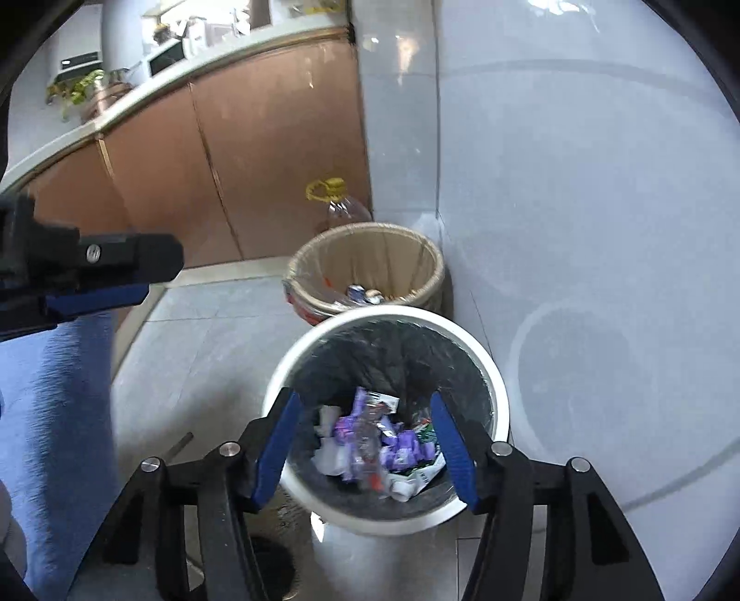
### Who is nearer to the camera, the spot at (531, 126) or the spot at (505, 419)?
the spot at (531, 126)

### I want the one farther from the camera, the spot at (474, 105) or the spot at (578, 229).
the spot at (474, 105)

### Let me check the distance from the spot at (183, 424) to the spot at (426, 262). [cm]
70.5 centimeters

